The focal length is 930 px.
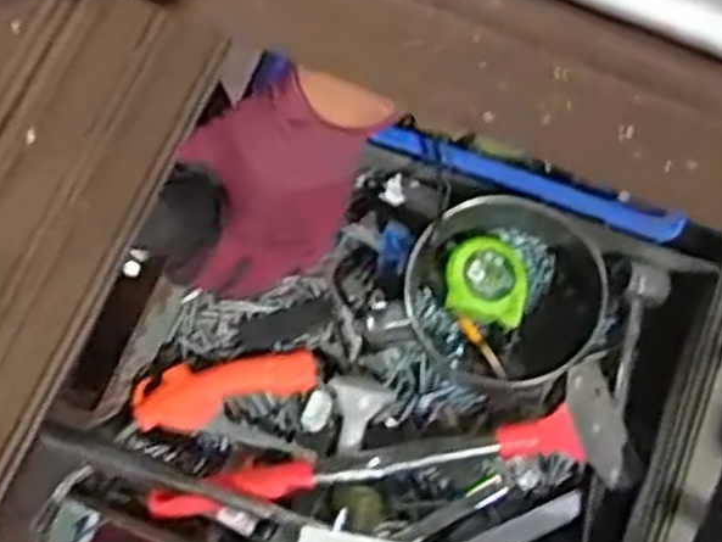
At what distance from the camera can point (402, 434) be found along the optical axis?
748 millimetres

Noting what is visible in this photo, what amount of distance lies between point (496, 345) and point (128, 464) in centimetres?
28.6

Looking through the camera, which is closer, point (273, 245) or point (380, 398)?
point (273, 245)

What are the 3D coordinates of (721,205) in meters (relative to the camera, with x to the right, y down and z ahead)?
(0.088, -0.016, 0.219)

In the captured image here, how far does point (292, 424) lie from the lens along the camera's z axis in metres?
0.761

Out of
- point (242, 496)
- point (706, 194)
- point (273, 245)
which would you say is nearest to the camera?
point (706, 194)

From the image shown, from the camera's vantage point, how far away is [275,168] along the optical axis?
555 millimetres

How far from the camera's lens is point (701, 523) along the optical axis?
117.8 cm

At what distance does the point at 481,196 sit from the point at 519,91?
471mm

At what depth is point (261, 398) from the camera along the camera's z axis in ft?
2.510

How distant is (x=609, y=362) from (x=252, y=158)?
0.364 meters

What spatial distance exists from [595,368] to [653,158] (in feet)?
1.750

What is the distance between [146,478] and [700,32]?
591 millimetres

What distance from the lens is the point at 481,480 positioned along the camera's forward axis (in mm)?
732

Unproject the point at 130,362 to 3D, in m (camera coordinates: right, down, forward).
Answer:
(-0.174, 0.069, 0.727)

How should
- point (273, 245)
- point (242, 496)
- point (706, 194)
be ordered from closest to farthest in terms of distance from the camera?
point (706, 194), point (273, 245), point (242, 496)

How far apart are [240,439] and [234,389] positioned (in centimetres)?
4.0

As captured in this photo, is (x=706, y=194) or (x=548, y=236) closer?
(x=706, y=194)

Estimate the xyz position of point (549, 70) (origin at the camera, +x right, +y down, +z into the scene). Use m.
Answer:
(0.047, -0.050, 0.227)

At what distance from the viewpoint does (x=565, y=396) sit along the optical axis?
0.723 meters

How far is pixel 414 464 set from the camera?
0.701 m

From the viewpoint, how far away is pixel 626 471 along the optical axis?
696 mm

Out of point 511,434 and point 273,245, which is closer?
point 273,245
